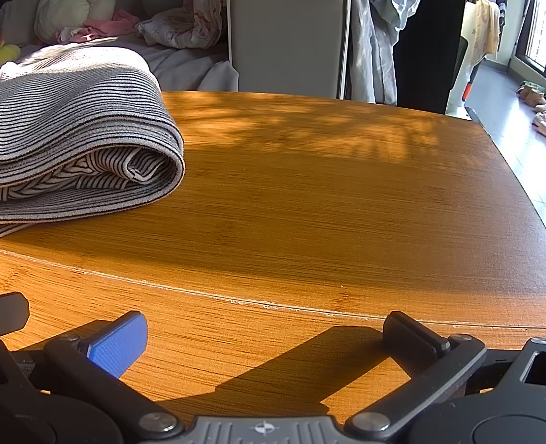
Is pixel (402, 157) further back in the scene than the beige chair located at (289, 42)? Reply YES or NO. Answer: NO
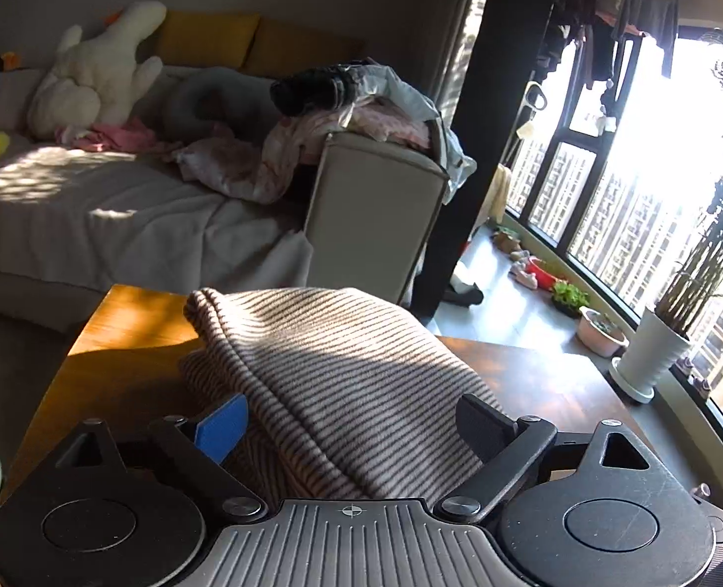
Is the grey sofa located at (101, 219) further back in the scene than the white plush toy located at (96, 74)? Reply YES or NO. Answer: NO
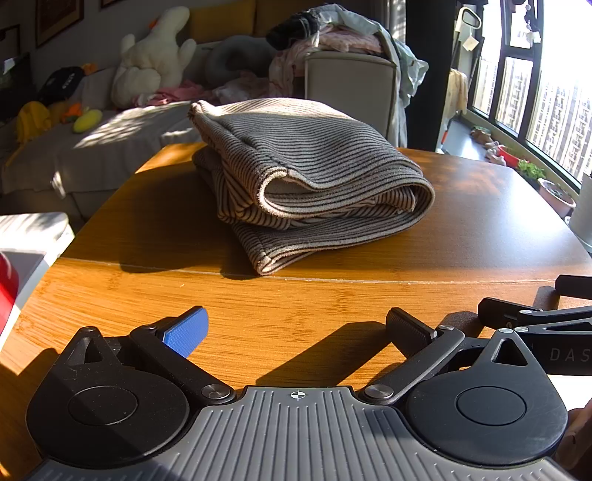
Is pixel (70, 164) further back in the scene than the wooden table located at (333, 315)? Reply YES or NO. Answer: YES
